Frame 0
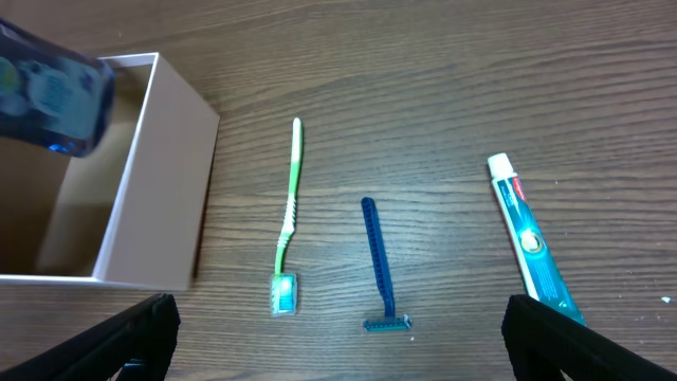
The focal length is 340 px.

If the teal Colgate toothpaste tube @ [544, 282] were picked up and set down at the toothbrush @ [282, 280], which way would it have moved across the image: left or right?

left

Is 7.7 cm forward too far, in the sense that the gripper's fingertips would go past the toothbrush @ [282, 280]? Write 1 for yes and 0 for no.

0

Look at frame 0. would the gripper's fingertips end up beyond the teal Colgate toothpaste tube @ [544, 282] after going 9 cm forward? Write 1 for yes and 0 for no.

0

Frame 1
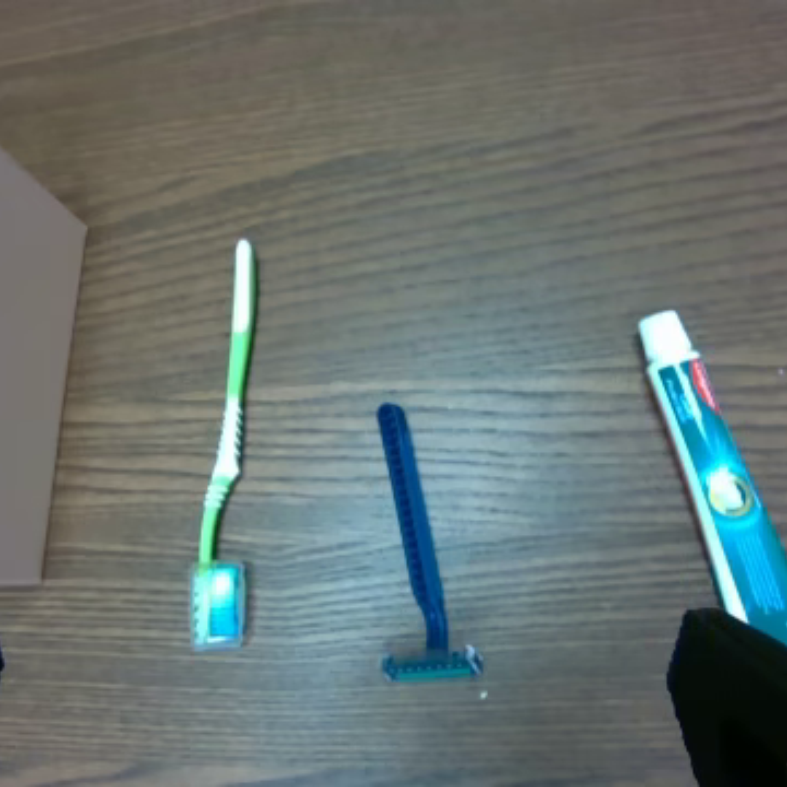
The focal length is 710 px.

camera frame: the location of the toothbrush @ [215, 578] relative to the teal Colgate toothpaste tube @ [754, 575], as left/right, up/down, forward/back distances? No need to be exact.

left by 21 cm; down by 1 cm; forward by 4 cm

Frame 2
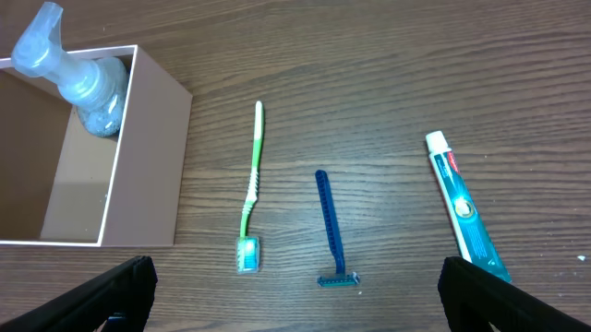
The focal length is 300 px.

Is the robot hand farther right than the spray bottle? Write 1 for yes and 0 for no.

1

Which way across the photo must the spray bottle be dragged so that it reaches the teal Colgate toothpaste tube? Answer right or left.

right

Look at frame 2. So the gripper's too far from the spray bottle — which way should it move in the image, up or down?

up

